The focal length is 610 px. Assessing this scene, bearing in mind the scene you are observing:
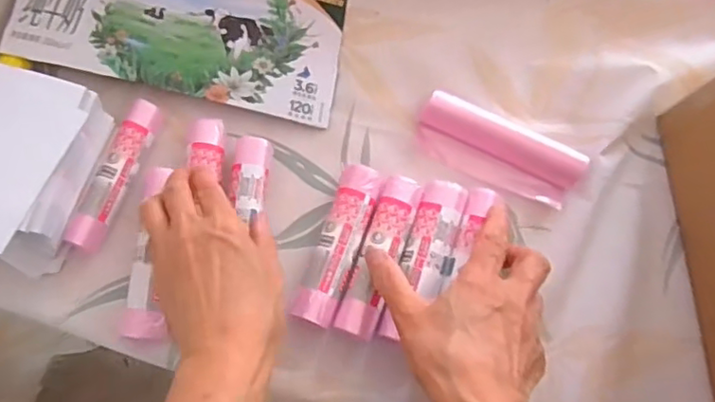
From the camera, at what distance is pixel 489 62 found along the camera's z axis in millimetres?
531

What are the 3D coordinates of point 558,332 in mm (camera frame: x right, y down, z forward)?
(132, 87, 471)

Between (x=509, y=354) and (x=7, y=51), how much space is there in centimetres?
40.6

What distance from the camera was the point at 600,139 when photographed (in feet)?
1.650

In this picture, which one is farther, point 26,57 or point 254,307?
point 26,57

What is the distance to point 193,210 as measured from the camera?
0.367 m

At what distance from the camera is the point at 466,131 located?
0.493 m

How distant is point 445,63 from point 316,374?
0.890 ft

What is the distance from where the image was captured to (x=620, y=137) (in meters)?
0.512

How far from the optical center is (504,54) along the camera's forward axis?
535 millimetres

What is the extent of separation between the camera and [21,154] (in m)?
0.368

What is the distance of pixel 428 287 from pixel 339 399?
9.6 centimetres

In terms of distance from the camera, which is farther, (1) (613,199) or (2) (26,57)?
(1) (613,199)

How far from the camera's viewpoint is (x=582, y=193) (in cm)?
49.6

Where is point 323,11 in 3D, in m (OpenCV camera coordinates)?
(-0.030, -0.161, 0.508)

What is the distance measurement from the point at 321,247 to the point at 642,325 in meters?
0.225

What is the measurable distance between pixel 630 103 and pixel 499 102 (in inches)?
3.65

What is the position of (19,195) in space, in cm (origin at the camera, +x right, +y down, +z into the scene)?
(-22.0, -0.2, 36.2)

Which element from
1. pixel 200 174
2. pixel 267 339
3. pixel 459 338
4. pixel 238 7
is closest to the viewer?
pixel 267 339

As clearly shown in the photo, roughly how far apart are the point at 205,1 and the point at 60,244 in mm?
230

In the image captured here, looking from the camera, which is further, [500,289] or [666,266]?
[666,266]

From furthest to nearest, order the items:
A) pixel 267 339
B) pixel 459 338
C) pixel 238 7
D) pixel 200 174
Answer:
pixel 238 7 > pixel 200 174 > pixel 459 338 > pixel 267 339

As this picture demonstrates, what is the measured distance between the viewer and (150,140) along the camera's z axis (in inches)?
17.24
